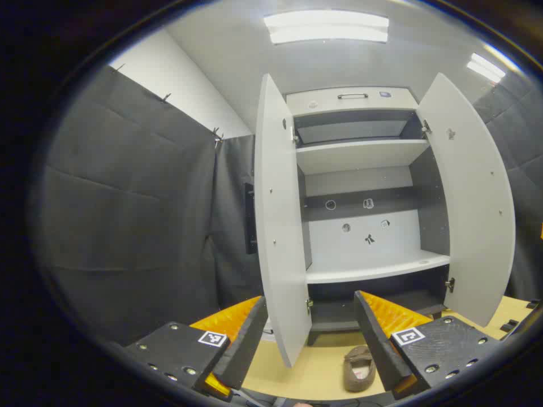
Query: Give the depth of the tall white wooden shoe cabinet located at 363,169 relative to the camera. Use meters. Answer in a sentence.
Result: The tall white wooden shoe cabinet located at 363,169 is at a depth of 0.689 meters.
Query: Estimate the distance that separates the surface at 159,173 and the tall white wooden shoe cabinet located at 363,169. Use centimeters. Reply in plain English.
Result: Straight-line distance, the surface at 159,173 to the tall white wooden shoe cabinet located at 363,169: 105.6 centimeters.
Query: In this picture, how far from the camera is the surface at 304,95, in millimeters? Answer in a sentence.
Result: The surface at 304,95 sits 595 millimeters from the camera.
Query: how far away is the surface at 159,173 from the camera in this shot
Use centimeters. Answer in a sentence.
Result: The surface at 159,173 has a depth from the camera of 88.2 centimeters.
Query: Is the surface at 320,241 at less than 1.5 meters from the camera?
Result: yes
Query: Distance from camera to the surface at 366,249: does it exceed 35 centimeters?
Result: yes
